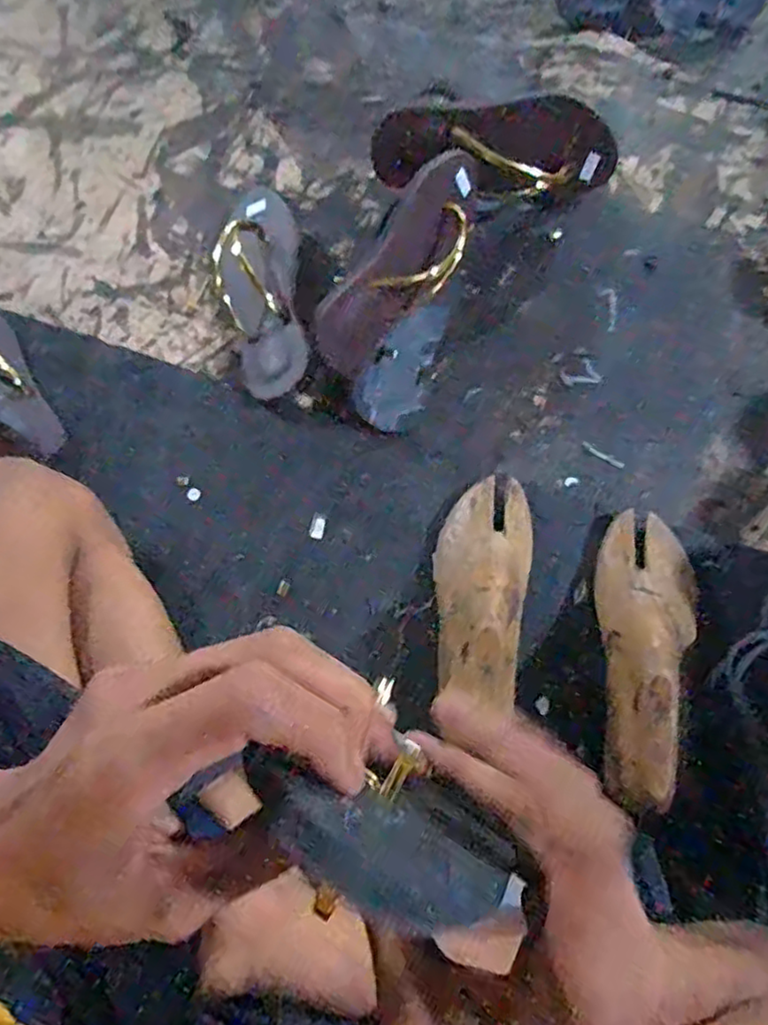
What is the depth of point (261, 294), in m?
0.62
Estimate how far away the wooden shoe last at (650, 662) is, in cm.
49.4
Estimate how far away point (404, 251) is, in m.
0.58
